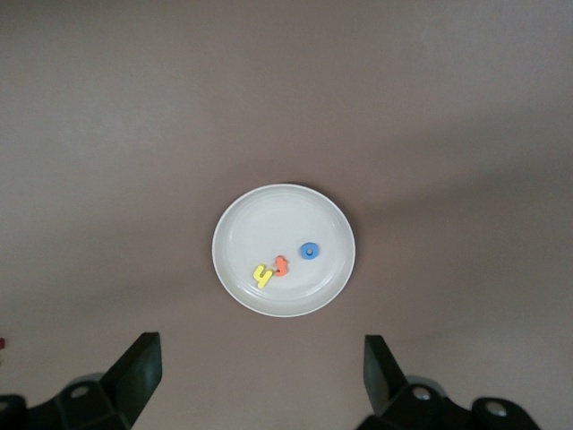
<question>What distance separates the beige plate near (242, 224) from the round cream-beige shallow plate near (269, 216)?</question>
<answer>4.1 cm</answer>
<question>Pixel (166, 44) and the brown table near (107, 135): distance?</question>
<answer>14.4 cm</answer>
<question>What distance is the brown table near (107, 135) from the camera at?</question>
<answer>46.5 cm</answer>
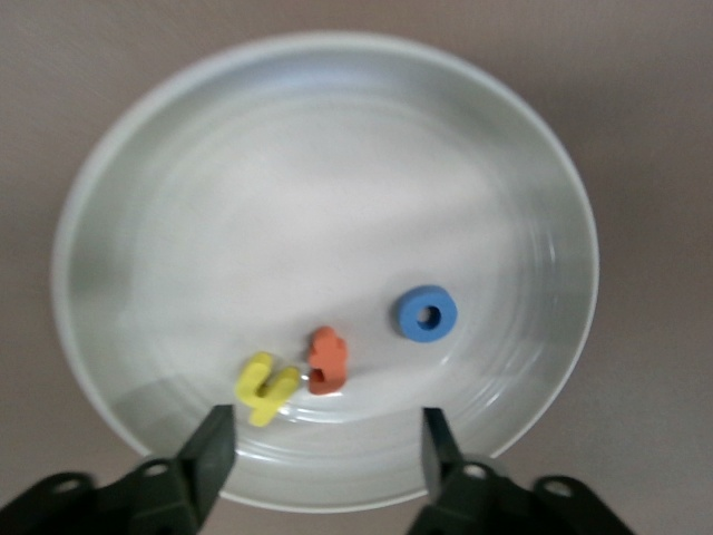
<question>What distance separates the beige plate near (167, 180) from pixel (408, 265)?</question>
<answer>9.6 cm</answer>
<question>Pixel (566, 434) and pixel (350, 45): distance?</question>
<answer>21.9 cm</answer>
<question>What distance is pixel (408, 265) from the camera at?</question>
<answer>17.7 cm</answer>
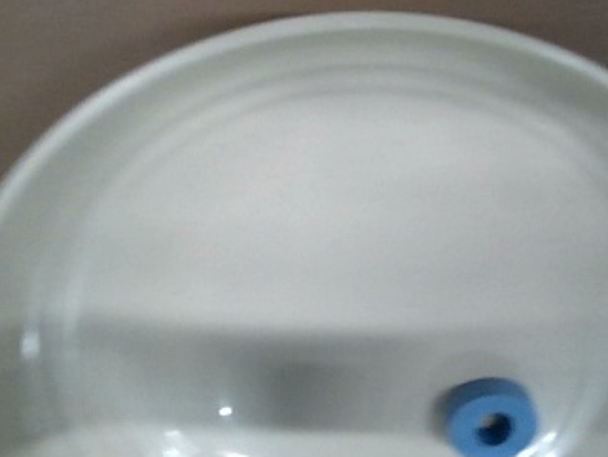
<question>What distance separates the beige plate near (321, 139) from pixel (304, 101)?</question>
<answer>1.0 cm</answer>
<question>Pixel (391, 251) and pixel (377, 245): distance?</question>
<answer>0.4 cm</answer>
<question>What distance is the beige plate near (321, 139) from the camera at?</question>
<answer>16.6 cm</answer>
